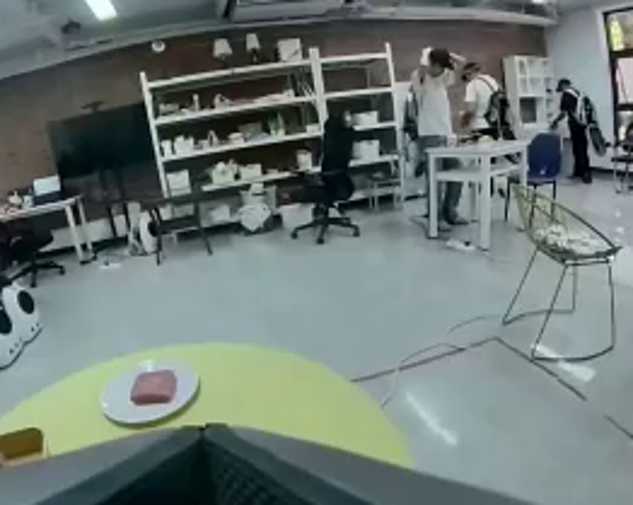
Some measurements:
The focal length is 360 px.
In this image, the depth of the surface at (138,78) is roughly 3.76 metres.
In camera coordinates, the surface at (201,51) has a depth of 3.95 metres.
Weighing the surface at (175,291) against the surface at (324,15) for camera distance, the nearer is the surface at (175,291).
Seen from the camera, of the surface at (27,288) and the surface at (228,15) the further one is the surface at (228,15).
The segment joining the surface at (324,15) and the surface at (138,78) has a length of 2.50 metres.
